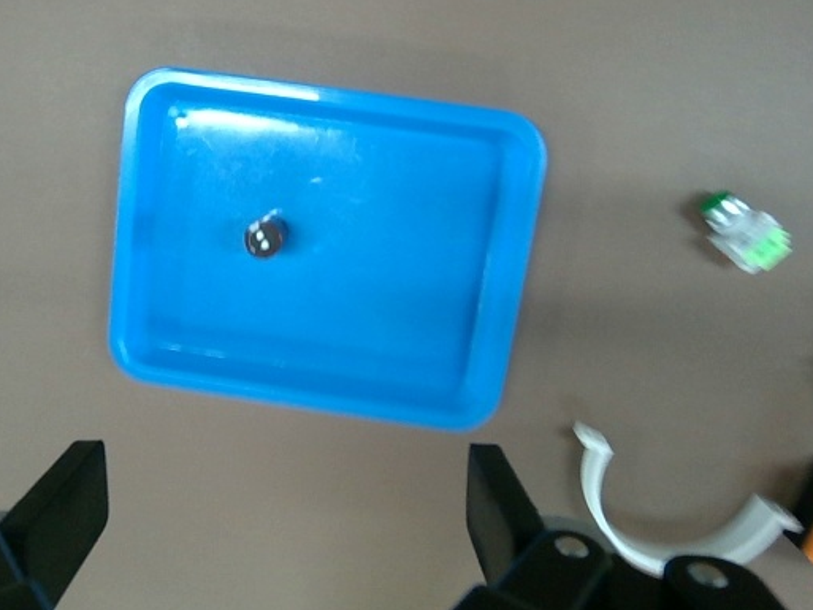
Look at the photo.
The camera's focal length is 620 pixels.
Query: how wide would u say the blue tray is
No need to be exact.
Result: 13 in.
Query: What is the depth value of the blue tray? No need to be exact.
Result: 21 in.
